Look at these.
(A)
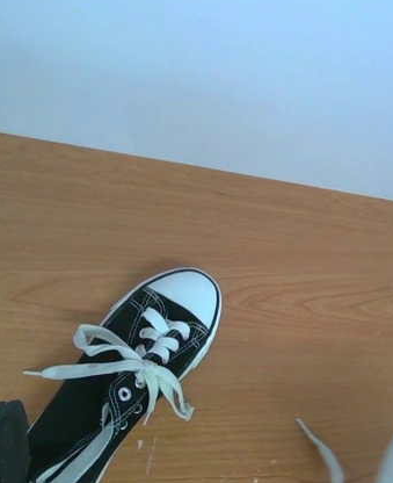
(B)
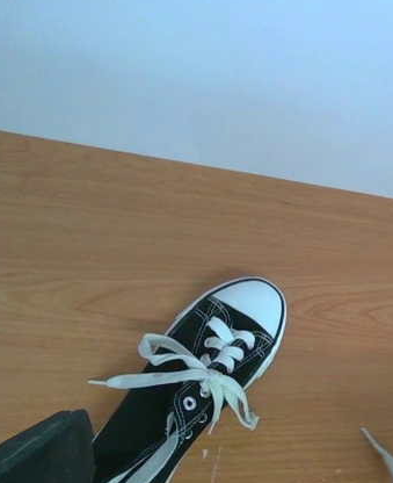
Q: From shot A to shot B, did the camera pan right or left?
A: left
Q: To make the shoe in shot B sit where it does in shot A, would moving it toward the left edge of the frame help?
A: yes
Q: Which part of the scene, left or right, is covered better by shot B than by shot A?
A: left
